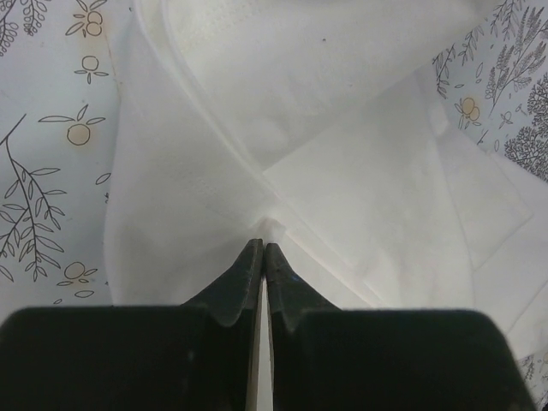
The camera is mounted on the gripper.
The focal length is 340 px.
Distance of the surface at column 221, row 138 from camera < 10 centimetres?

no

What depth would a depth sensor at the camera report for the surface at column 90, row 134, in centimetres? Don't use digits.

thirteen centimetres

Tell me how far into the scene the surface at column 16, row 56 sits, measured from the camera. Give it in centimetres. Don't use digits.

twelve centimetres

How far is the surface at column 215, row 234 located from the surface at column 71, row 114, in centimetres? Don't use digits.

seven centimetres

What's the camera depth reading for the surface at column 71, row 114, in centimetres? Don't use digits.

thirteen centimetres

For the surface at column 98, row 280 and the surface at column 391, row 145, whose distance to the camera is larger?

the surface at column 391, row 145

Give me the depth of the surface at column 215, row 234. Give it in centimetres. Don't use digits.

fifteen centimetres

